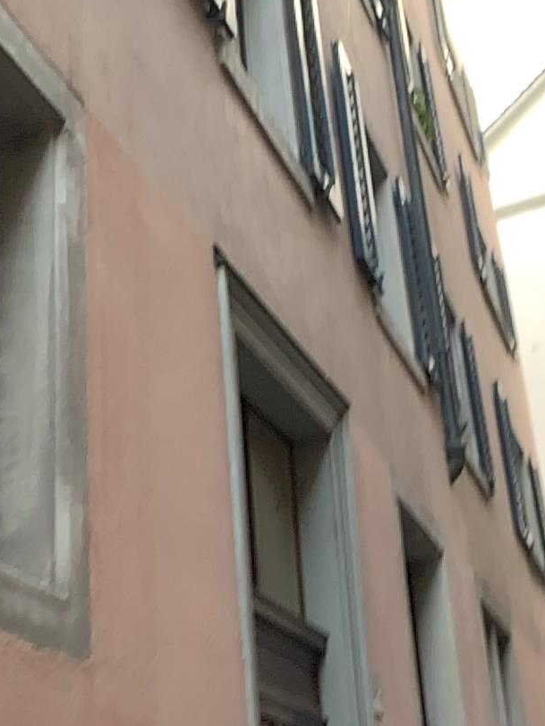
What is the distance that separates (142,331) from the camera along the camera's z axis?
400 cm

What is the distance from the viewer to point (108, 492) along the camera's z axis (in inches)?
141

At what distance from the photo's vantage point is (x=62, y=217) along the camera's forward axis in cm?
368

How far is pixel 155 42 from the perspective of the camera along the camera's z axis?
4.65 meters

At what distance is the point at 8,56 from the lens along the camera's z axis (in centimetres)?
345

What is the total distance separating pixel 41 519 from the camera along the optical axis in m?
3.32

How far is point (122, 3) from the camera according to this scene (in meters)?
4.40

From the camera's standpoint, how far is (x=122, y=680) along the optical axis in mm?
3490
